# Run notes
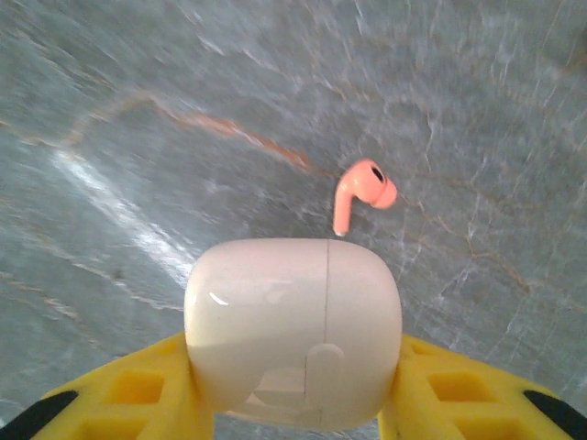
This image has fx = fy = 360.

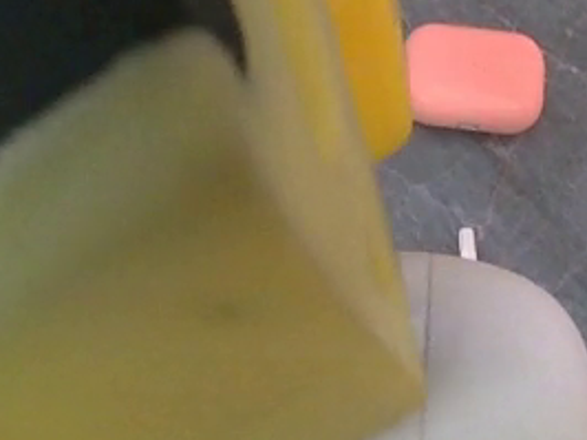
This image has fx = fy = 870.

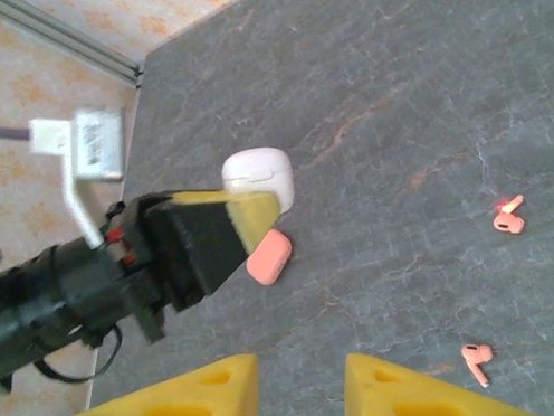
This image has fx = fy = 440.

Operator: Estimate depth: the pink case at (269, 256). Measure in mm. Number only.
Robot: 485
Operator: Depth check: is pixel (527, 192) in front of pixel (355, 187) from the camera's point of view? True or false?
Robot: True.
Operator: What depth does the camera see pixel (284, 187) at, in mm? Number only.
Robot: 282
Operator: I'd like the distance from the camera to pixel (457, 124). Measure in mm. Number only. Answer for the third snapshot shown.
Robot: 395
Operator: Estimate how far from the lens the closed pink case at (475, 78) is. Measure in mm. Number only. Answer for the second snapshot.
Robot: 342
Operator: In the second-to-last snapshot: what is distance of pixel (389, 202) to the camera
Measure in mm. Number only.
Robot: 344
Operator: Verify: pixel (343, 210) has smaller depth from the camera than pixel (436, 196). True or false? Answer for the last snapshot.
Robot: False.
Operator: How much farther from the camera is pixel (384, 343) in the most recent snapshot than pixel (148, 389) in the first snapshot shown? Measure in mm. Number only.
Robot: 321
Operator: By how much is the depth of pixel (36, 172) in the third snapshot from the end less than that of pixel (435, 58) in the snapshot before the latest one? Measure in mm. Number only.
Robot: 192
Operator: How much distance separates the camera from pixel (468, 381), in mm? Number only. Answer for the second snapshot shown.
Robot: 69
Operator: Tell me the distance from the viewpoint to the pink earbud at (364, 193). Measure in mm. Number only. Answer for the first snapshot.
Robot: 140
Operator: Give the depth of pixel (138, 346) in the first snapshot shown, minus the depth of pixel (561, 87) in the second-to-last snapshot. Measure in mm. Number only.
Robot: -198
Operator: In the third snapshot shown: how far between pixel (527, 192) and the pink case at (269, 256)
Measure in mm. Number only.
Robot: 263
